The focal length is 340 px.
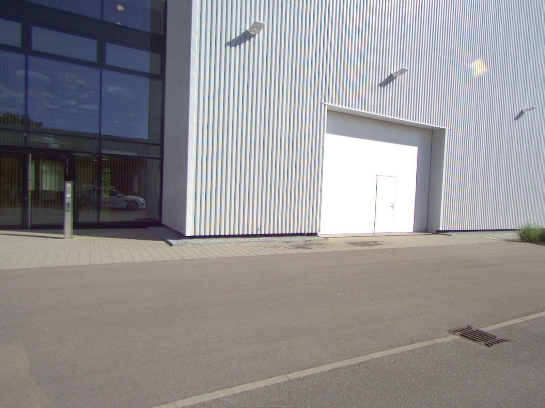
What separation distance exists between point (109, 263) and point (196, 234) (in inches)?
133

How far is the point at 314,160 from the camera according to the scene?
11.3 m

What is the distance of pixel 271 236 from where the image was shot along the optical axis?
412 inches

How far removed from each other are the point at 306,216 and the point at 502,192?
12.0 m

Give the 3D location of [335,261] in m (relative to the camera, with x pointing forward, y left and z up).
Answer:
(7.61, -1.42, -1.26)

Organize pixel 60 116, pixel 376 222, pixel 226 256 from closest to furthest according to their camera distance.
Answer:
pixel 226 256
pixel 60 116
pixel 376 222

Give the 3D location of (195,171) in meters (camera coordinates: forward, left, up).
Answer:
(9.39, 2.18, 0.86)

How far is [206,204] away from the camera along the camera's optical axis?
31.4 feet

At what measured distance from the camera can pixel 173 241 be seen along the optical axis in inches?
345

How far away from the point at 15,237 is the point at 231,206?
18.7 ft

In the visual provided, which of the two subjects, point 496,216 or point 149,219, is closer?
point 149,219

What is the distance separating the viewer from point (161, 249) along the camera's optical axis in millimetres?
7892

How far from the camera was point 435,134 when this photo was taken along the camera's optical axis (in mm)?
14714

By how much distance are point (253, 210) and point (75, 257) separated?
5.05 metres

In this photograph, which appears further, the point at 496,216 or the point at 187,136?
the point at 496,216

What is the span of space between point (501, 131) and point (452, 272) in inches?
514

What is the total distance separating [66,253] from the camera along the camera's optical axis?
6.97 meters

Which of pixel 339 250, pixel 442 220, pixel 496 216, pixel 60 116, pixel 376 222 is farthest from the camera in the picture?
pixel 496 216

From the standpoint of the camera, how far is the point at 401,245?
1032 cm

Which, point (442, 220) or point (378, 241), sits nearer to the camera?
point (378, 241)

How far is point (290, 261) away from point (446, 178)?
10575mm

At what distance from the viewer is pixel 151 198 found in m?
12.6

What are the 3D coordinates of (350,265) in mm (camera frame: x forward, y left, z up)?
(7416, -1724, -1312)
